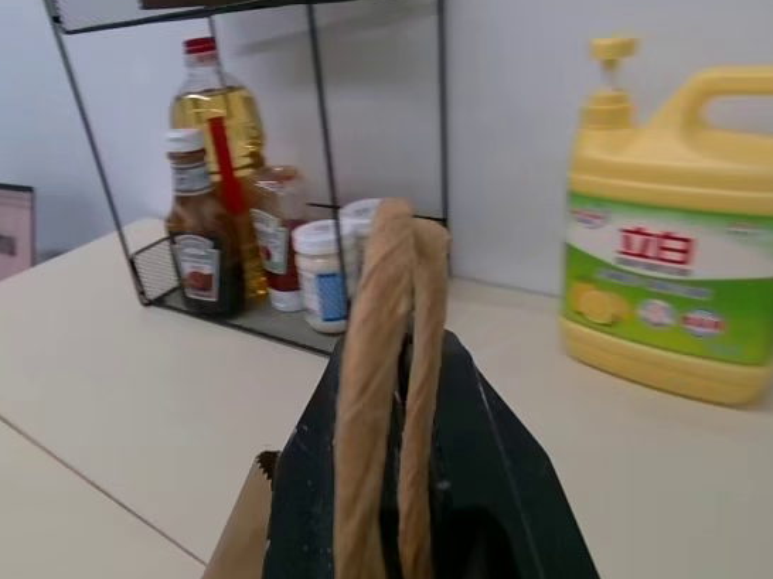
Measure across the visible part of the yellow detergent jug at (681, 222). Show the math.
Real size: about 21.8 cm
Opposite edges: (657, 386), (703, 73)
Size in the image = sqrt((703 - 657)^2 + (386 - 73)^2) = 316 px
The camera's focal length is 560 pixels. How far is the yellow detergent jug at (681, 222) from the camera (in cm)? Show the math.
Depth = focal length * real size / size in the image = 560 * 21.8 / 316 = 38.6 cm
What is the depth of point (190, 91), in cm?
54.0
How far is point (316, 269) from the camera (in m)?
0.499
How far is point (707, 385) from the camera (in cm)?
38.7
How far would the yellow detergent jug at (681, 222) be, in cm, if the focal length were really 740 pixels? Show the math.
Depth = focal length * real size / size in the image = 740 * 21.8 / 316 = 51.1 cm
